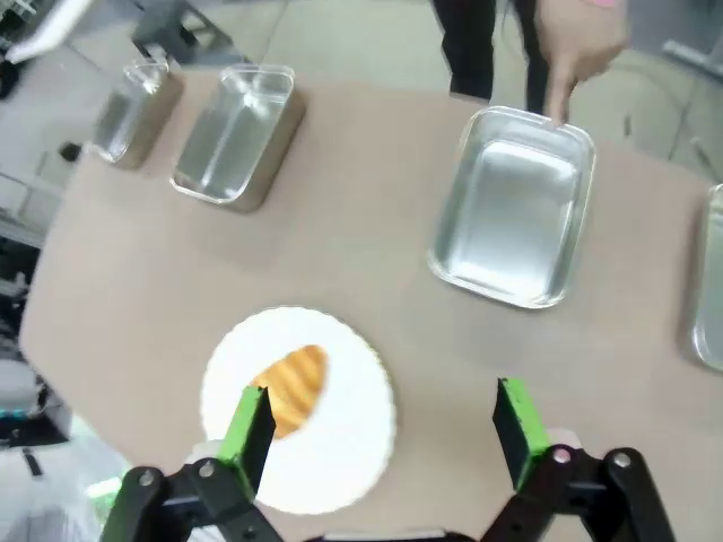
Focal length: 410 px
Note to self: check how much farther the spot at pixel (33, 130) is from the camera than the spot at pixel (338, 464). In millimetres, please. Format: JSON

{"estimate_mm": 2046}

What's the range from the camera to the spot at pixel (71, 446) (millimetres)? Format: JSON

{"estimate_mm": 597}

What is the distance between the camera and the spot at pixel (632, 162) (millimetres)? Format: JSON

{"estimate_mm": 371}

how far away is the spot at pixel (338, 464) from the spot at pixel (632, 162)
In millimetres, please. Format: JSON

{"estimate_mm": 455}

